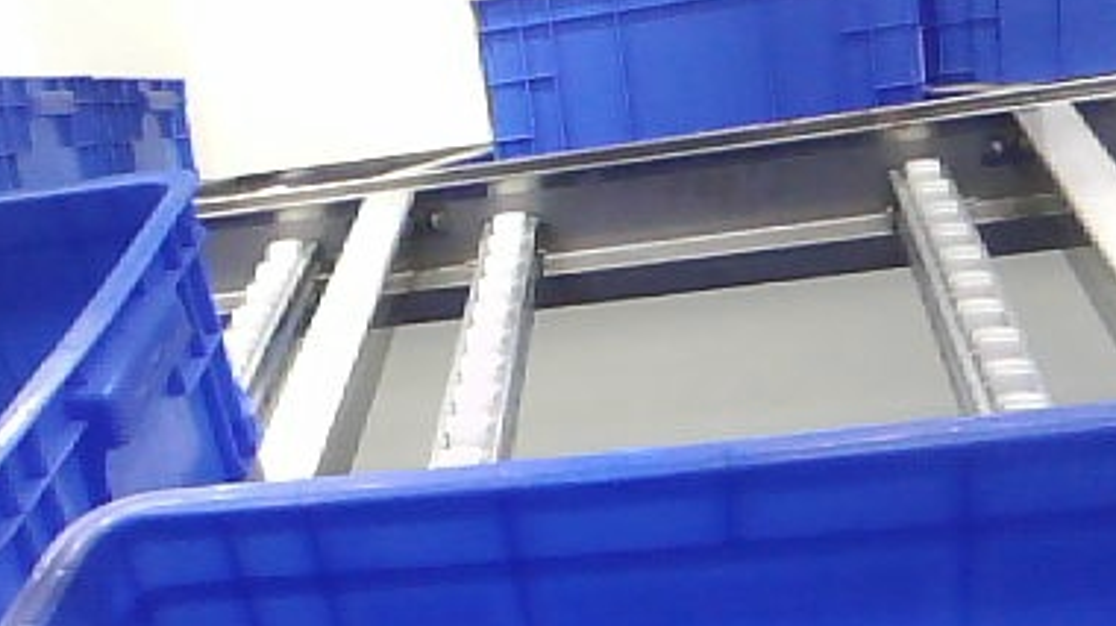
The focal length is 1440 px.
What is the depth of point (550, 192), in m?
1.111
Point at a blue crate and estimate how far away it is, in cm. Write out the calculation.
Position in the image: (803, 30)
Endpoints: (485, 82), (918, 15)
Size in pixels = √((918 - 485)² + (82 - 15)²) = 438 px
Actual size ≈ 42.3 cm
Distance from the camera = focal length × actual size / size in pixels = 1440 × 42.3 / 438 = 139.1 cm
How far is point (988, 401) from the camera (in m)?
0.763
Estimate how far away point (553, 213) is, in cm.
111.6
